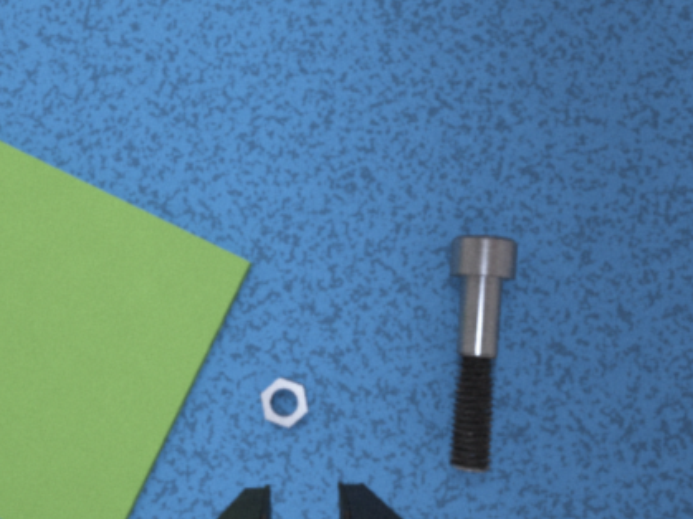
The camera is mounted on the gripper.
alignment offset from the tool axis to the bolt: right 1.9 inches / up 1.1 inches
the nut gripper-relative location: left 0.4 inches / up 0.3 inches / forward 2.6 inches
the tile approach depth from the jaw tips: 3.0 inches
the spot at pixel x=187, y=338 from fingertips, gripper axes: left 1.4 inches / up 1.1 inches / forward 2.8 inches
the tile sideways correction: left 3.3 inches
